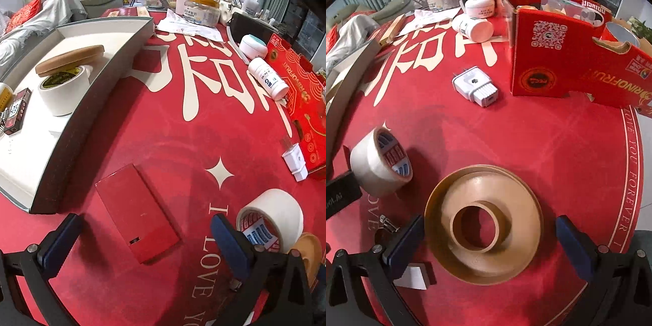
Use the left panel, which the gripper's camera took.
Tell me how wide the flat red box at [139, 212] is. (in centimetres) Return JSON.
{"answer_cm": 3.4}
From the camera's point of view, is the white tape roll at [272, 212] or the grey-walled white tray at [24, 160] farther away? Return JSON.
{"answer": "grey-walled white tray"}
Give me the range from the camera to the flat red box at [139, 212]. (in centimetres) Return JSON.
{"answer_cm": 10.4}
Distance of the flat red box at [139, 212] relative to the white tape roll at [272, 212] in centimetres? Return JSON.
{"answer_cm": 8.9}
